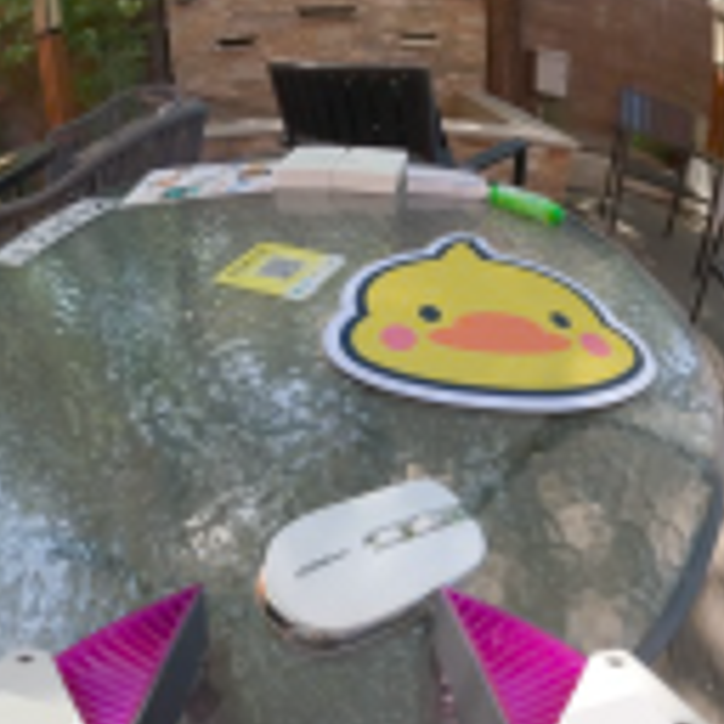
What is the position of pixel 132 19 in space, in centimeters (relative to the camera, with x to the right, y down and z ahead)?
(-161.3, -265.6, 272.8)

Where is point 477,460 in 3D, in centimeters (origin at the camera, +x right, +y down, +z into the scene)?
(6.3, 5.2, 25.7)

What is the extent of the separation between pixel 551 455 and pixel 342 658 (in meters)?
0.159

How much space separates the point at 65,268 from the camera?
0.442m

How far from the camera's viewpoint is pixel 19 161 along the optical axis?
1042 millimetres

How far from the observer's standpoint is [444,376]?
12.20 inches

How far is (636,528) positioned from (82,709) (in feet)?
0.829

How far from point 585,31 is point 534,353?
4710 millimetres

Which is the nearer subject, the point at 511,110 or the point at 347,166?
the point at 347,166

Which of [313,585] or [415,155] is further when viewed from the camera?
[415,155]

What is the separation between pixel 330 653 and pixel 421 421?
142 millimetres

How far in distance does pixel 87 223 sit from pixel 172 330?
1.044 ft

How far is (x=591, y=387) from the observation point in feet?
1.003

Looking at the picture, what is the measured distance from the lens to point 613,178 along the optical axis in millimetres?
2464

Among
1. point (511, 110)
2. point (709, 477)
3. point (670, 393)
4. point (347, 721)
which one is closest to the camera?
point (347, 721)

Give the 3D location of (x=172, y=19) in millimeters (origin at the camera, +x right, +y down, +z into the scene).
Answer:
(-1460, -2910, 3128)

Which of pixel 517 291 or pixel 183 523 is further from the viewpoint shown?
pixel 517 291

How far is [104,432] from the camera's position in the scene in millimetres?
266

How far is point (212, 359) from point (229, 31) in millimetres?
4147

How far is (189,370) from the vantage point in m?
0.311

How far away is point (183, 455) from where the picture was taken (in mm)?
254

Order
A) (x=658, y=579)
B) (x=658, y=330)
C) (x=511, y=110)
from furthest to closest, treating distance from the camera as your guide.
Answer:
1. (x=511, y=110)
2. (x=658, y=330)
3. (x=658, y=579)

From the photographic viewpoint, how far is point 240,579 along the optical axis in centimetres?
19.8
